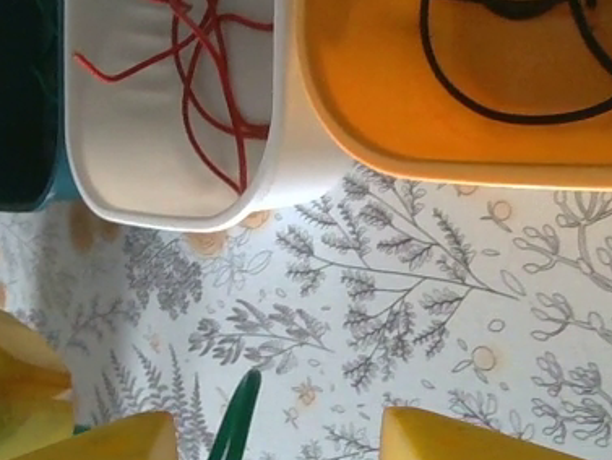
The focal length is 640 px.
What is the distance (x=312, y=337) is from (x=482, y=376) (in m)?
0.086

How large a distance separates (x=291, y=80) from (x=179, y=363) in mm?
219

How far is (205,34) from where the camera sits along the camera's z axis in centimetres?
32.7

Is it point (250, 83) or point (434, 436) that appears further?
point (250, 83)

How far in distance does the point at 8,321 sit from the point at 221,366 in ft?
0.770

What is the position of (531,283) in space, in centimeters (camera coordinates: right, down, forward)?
(7.8, 1.8, 22.4)

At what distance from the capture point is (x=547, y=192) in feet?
0.717

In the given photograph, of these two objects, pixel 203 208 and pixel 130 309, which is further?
pixel 130 309

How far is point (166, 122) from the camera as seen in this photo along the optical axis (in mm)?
343

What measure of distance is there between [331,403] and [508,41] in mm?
171

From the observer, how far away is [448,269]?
24.7cm

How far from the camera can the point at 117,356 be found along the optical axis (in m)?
0.423

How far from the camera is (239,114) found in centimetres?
32.0

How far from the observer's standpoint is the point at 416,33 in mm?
234

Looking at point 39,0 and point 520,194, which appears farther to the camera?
point 39,0

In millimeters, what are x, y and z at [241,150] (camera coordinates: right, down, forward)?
(-33, -40, 319)

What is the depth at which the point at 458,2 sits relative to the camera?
0.757 feet

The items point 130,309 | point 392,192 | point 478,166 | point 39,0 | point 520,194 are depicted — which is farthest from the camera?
point 39,0

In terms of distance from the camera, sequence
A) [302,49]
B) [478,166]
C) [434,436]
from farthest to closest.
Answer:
[302,49] → [478,166] → [434,436]

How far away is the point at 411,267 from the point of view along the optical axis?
25.8 cm

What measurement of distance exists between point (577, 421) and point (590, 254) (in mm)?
56

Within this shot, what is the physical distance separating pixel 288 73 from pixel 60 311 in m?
0.346

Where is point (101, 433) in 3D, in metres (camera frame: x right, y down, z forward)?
(-0.027, 0.026, 0.082)
